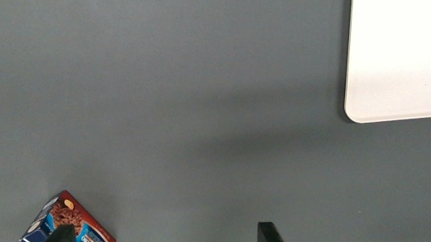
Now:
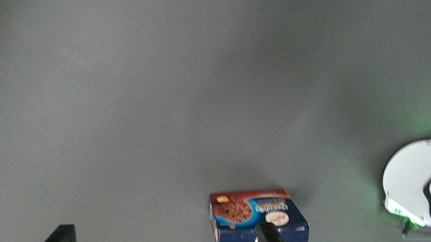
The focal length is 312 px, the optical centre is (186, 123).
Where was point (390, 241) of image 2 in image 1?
out of view
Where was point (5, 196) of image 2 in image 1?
out of view
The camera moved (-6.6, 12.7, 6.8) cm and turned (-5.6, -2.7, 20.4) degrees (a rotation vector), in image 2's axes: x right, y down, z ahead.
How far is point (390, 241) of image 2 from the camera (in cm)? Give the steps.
Match in image 1: out of view, so can't triangulate
Estimated depth: about 58.5 cm
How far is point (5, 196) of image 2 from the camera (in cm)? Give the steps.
Match in image 1: out of view, so can't triangulate
Estimated depth: about 52.4 cm
